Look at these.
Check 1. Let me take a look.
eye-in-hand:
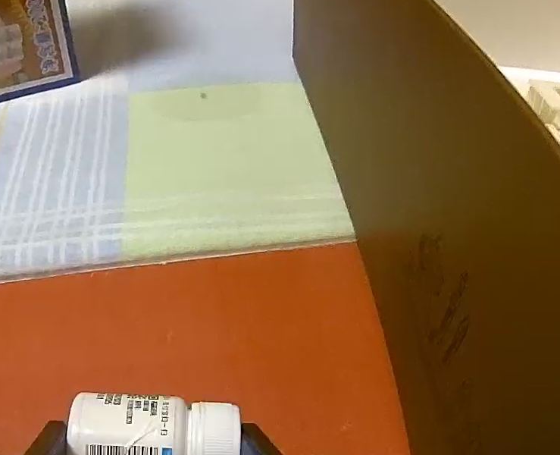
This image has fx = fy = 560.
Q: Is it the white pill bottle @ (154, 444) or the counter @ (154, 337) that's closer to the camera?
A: The white pill bottle.
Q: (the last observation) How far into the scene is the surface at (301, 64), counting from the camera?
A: 329 mm, roughly.
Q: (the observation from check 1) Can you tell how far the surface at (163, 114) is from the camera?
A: Looks like 304 mm.
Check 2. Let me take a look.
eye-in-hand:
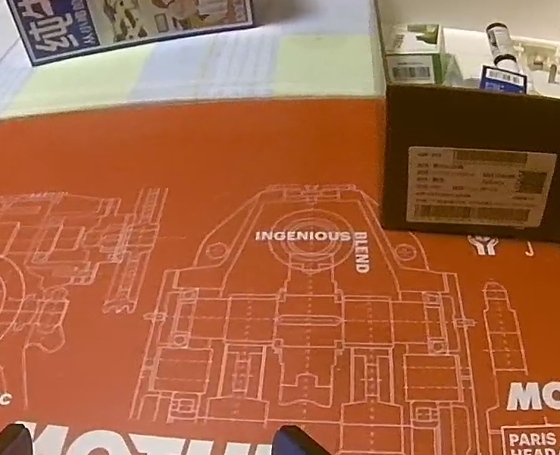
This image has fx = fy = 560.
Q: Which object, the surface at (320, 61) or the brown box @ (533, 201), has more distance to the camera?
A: The surface at (320, 61) is further away.
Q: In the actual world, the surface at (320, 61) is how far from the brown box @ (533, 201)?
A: 296 mm or so.
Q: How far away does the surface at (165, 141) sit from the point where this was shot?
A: I'd estimate 499 mm.
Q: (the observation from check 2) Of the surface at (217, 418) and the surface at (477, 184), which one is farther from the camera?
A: The surface at (477, 184) is further.
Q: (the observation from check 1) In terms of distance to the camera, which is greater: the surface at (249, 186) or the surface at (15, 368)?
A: The surface at (249, 186) is further away.
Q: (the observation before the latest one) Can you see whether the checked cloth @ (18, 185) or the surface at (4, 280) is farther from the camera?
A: The checked cloth @ (18, 185) is further away.
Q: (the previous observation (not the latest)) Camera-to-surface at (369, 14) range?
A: The camera is 190 mm from the surface at (369, 14).
